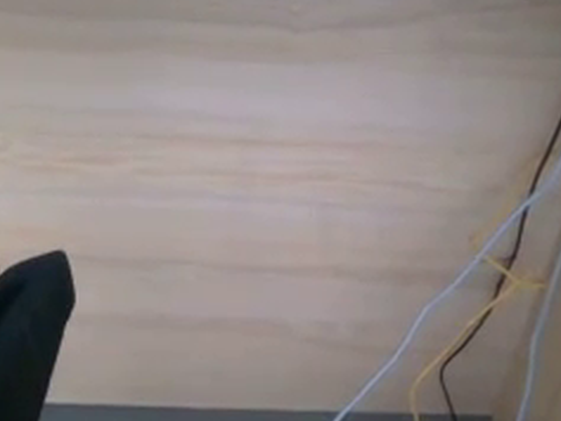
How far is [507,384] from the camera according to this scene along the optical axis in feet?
3.859

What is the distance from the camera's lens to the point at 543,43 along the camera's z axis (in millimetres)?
856

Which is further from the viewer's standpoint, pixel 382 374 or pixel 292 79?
pixel 382 374

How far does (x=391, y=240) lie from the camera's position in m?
1.028

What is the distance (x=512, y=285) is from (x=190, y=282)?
0.429m

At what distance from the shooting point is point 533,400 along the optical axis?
3.437 ft

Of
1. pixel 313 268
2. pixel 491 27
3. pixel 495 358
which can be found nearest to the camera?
pixel 491 27

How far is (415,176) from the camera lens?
96.7 centimetres

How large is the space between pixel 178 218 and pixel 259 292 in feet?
0.524

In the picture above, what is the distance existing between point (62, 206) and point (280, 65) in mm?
331

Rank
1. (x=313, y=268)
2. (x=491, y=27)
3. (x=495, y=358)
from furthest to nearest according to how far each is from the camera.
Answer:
(x=495, y=358) > (x=313, y=268) > (x=491, y=27)

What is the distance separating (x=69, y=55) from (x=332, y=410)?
2.210 ft

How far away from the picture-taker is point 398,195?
98.3 centimetres

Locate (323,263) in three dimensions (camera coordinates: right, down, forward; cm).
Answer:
(5.7, 7.4, 106.0)

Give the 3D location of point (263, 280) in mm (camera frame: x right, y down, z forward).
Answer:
(-21, 98, 1078)

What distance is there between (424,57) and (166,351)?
1.877ft

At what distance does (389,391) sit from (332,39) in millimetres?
584

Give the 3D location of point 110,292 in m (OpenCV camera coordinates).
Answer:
(-0.229, 0.115, 1.099)

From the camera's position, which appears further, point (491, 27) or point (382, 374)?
point (382, 374)

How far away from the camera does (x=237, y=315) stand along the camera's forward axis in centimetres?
112.4

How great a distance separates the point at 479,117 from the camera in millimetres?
913

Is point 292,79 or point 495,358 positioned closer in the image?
point 292,79

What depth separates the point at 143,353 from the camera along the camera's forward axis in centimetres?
117.9
